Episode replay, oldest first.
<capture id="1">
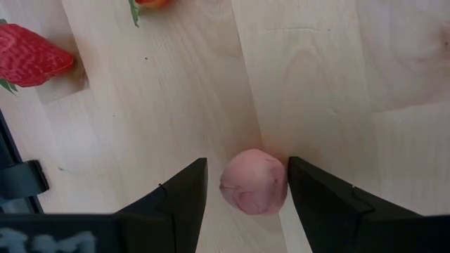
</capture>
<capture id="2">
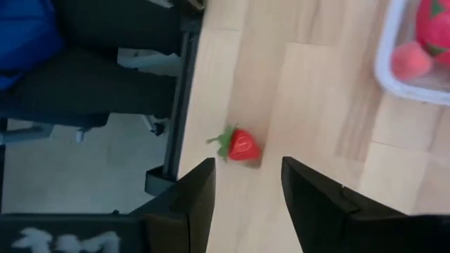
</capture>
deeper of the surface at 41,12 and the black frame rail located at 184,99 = The surface at 41,12
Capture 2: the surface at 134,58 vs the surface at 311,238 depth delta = 39.5 inches
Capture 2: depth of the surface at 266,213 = 9.5 inches
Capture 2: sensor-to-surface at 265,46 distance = 8.9 inches
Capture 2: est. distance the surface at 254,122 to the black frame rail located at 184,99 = 3.3 inches
